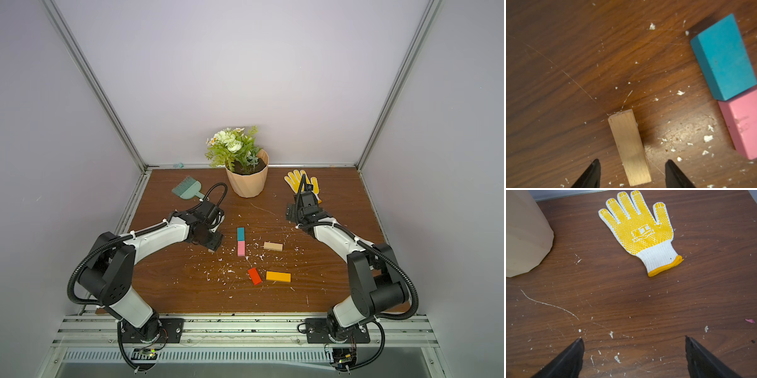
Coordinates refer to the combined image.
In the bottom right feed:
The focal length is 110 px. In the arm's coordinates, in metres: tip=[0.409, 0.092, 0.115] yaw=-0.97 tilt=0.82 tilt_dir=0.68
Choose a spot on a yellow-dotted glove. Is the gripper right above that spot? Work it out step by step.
Yellow-dotted glove: at (638, 227)
Where the gripper would land: (635, 335)
Error right in the image ≈ 0.008 m
Error up in the image ≈ 0.212 m
Image right, in the arm's axes = (cos(yaw), sin(yaw)) = (cos(-0.97), sin(-0.97)) = (0.565, -0.825)
Image up, in the arm's axes = (-sin(yaw), cos(yaw)) = (0.825, 0.565)
Move = error right · image right + error up · image up = 0.008 · (0.565, -0.825) + 0.212 · (0.825, 0.565) = (0.179, 0.113) m
Target = tip + move = (0.409, 0.092) + (0.179, 0.113) = (0.588, 0.205) m
Distance to move = √(0.179² + 0.113²) = 0.212 m
Lined up (within 0.02 m)? 0.212 ≥ 0.02, so no
